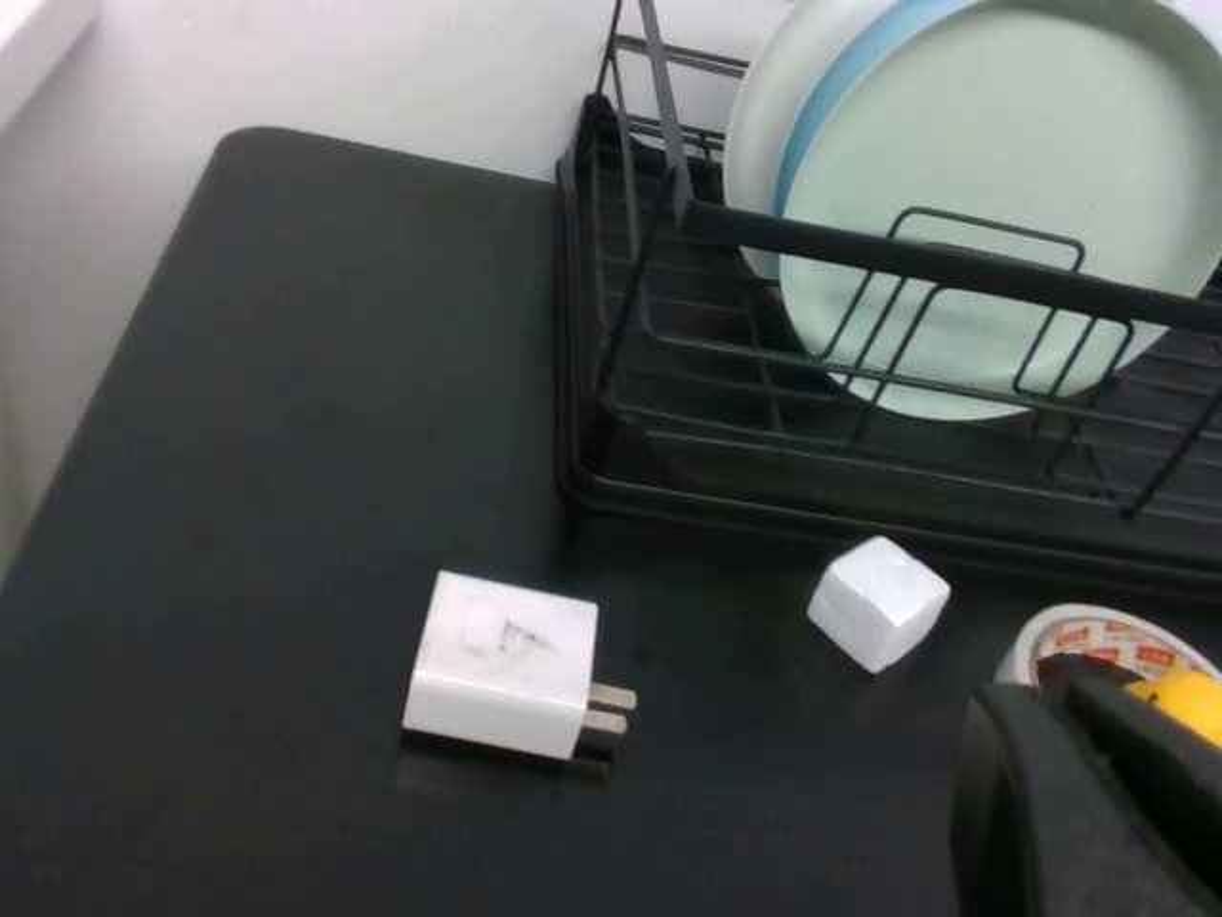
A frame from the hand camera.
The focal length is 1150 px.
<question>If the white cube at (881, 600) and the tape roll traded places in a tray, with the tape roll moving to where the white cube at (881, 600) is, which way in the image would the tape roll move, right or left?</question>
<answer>Left.</answer>
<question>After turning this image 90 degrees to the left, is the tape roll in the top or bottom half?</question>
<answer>Top.</answer>
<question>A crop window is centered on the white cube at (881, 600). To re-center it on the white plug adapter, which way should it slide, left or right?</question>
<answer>Left.</answer>
